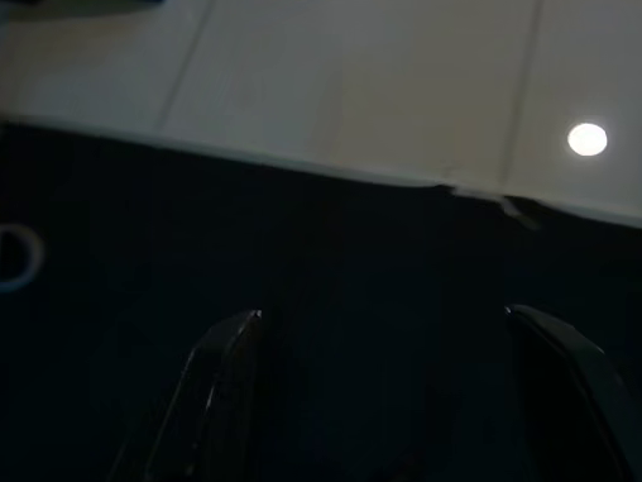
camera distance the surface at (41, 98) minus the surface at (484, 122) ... 15.5 centimeters
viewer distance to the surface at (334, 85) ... 82.7 centimeters
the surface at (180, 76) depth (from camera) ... 86.9 centimeters
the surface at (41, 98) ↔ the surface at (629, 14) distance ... 97.6 centimeters
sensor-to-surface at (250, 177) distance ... 79.4 centimeters
